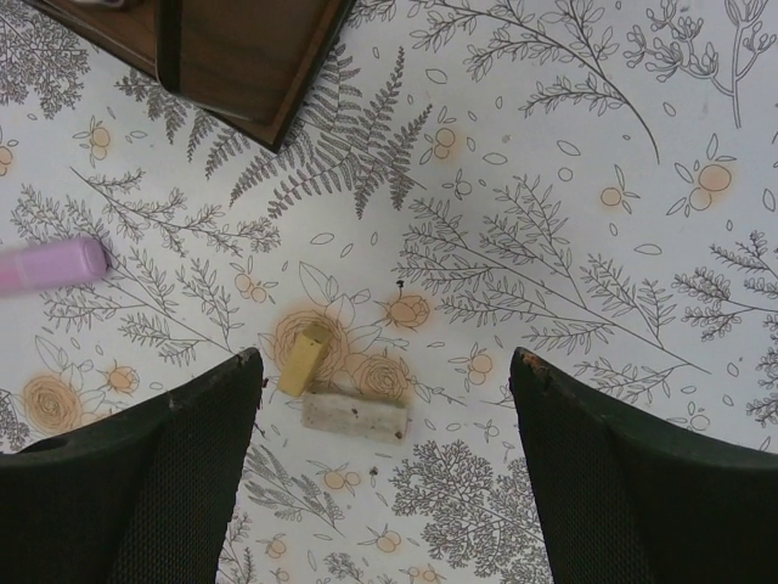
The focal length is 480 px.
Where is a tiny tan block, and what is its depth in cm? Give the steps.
Location: (300, 360)
Edges: (289, 395), (321, 324)
Size in pixels = √((321 - 289)² + (395 - 324)²) = 78 px
Actual size ≈ 3.8 cm
Depth = focal length · actual size / size in pixels = 480 · 3.8 / 78 = 23.4 cm
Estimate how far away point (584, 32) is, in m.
0.200
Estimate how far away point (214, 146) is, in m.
0.237
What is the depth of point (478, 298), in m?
0.231
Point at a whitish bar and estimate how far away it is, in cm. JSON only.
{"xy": [354, 417], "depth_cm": 24.2}
